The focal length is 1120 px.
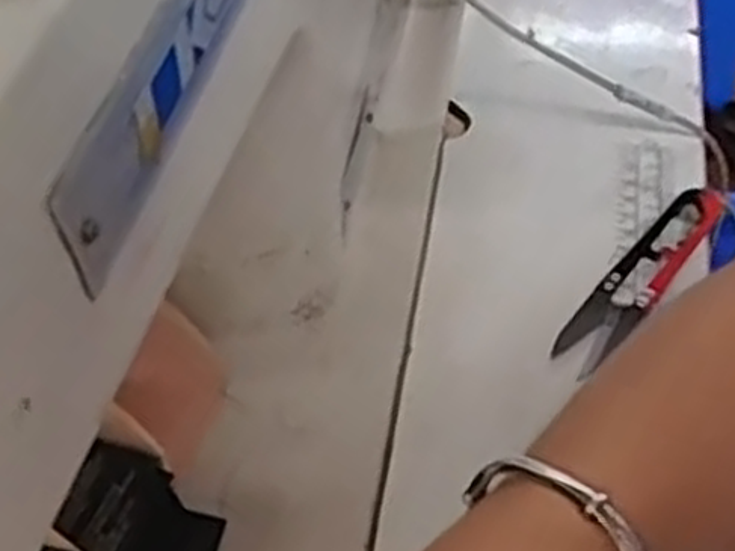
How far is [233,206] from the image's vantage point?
37.8 centimetres

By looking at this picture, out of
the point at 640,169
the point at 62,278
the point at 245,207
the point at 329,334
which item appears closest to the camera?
the point at 62,278

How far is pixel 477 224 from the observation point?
451 mm

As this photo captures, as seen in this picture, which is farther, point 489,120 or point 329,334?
point 489,120

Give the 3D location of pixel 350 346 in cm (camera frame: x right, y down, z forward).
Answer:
(-0.6, 2.7, 41.9)

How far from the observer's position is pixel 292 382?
404 mm

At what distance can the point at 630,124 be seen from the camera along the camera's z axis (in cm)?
49.7

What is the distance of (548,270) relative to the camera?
438mm

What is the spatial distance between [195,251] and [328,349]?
0.213ft

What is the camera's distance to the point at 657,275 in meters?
0.43

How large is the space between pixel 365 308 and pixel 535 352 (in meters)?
0.07

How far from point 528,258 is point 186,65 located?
0.24 metres

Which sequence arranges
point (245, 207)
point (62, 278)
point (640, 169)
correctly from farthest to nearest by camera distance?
point (640, 169)
point (245, 207)
point (62, 278)

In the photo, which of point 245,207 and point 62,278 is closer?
point 62,278

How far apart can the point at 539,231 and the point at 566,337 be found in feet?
0.19

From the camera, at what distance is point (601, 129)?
0.50 metres

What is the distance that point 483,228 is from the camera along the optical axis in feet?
1.48

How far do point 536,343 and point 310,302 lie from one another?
0.280 ft

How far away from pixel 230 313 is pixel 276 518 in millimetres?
78

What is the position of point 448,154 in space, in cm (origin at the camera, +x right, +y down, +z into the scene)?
(3.5, -5.1, 48.4)

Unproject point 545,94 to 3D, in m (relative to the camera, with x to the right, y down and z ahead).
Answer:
(0.078, -0.079, 0.498)

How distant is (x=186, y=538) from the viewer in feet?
1.16
